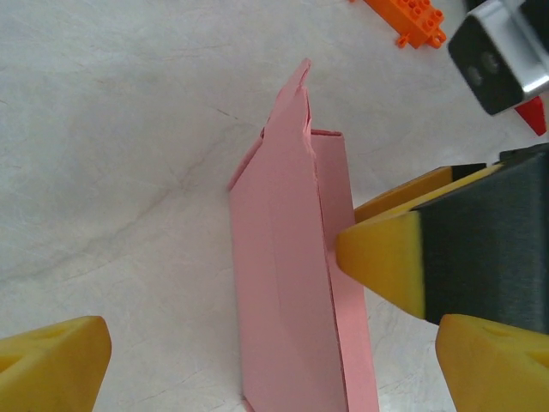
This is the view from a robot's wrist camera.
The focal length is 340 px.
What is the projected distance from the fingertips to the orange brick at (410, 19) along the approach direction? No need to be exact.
Around 0.28 meters to go.

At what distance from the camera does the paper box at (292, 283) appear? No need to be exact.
Estimated at 0.14 meters.

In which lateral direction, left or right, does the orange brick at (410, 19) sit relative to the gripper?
Right!

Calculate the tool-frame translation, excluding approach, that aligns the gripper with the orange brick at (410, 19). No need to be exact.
Shift 0.13 meters right and 0.09 meters up.

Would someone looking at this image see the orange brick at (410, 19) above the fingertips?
Yes.

